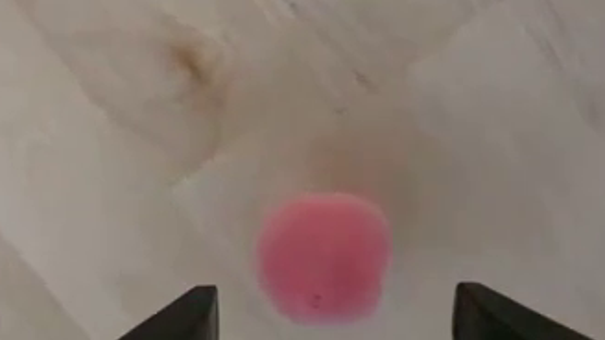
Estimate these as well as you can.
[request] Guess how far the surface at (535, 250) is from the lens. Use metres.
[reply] Its depth is about 0.152 m.
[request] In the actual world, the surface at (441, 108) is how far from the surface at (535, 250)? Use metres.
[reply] Close to 0.043 m.
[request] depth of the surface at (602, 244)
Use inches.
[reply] It's about 5.9 in away.
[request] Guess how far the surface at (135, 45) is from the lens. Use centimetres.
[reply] It's roughly 15.0 cm from the lens.
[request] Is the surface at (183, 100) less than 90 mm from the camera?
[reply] No.
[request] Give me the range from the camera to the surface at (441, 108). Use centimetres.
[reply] Roughly 14.7 cm.
